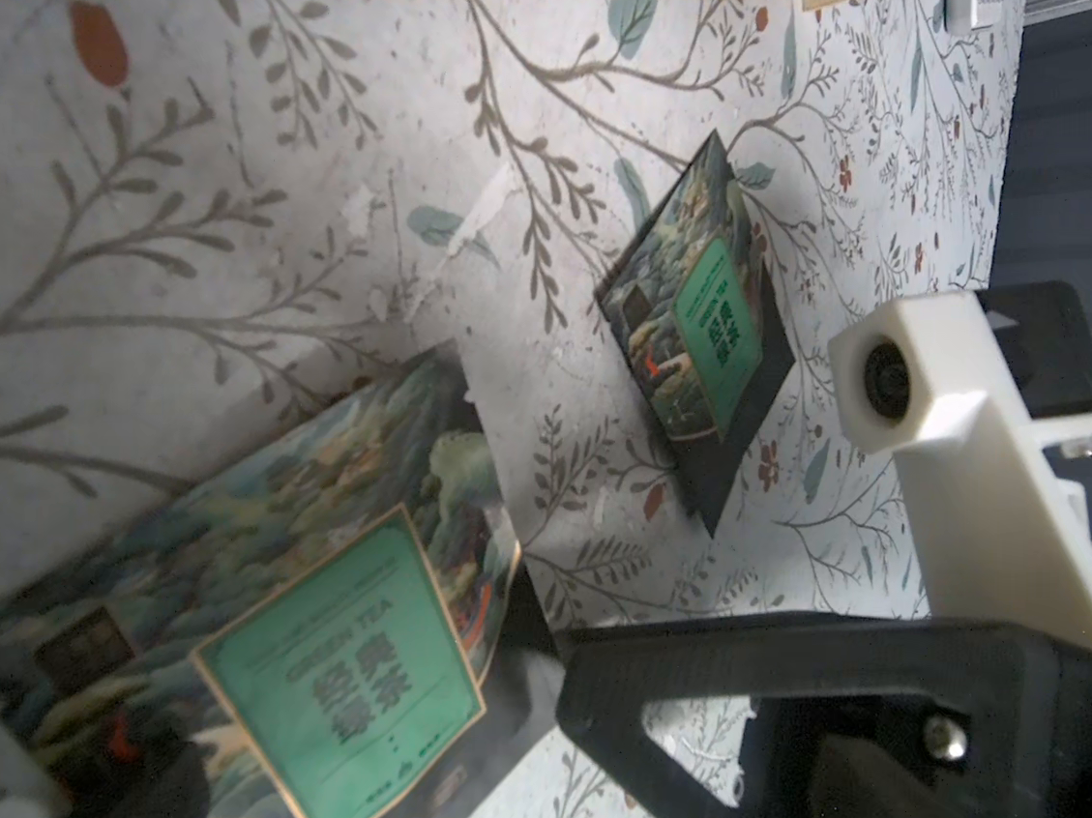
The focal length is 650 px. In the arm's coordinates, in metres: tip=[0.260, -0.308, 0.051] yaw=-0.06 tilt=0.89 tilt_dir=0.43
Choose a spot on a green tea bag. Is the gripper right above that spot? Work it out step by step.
Green tea bag: at (326, 680)
Where the gripper would land: (379, 698)
Error right in the picture ≈ -0.010 m
Error up in the picture ≈ 0.006 m
Picture right, in the arm's axes = (cos(yaw), sin(yaw)) = (cos(-0.06), sin(-0.06)) = (0.998, -0.060)
Picture up, in the arm's axes = (-sin(yaw), cos(yaw)) = (0.060, 0.998)
Move = error right · picture right + error up · picture up = -0.010 · (0.998, -0.060) + 0.006 · (0.060, 0.998) = (-0.010, 0.007) m
New position = tip + move = (0.260, -0.308) + (-0.010, 0.007) = (0.250, -0.301) m
Distance to move = √((-0.010)² + 0.007²) = 0.012 m
Lined up (within 0.02 m)? 0.012 < 0.02, so yes
